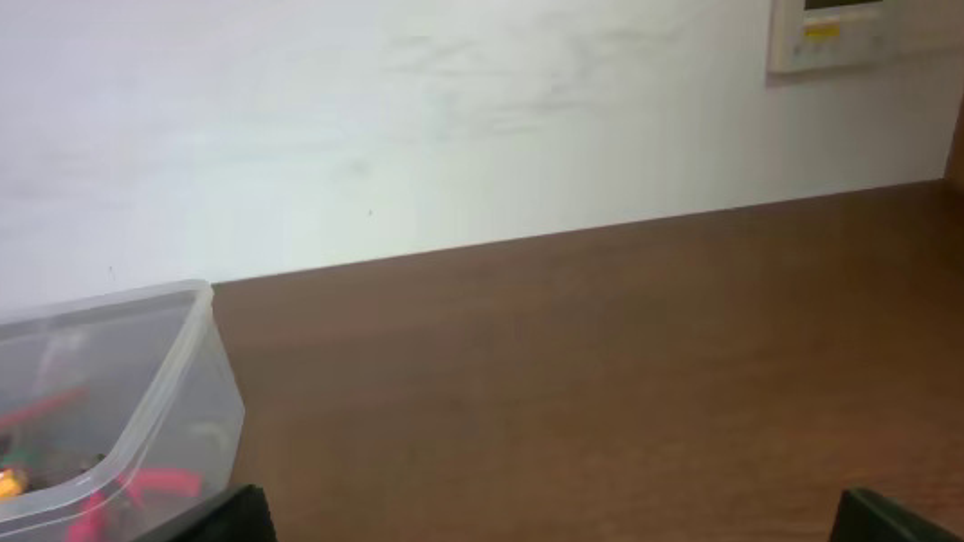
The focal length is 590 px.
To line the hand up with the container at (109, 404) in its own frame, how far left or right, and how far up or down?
left: 291 millimeters, down: 150 millimeters
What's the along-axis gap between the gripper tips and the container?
245 millimeters
